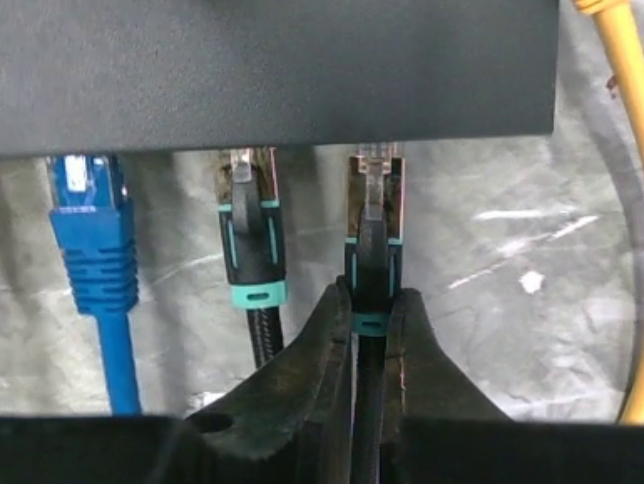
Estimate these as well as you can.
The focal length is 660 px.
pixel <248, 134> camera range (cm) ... 11.4
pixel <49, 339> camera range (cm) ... 16.1
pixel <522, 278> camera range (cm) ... 15.8
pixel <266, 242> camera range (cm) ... 13.4
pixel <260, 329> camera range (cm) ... 14.0
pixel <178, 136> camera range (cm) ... 11.5
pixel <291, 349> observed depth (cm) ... 10.5
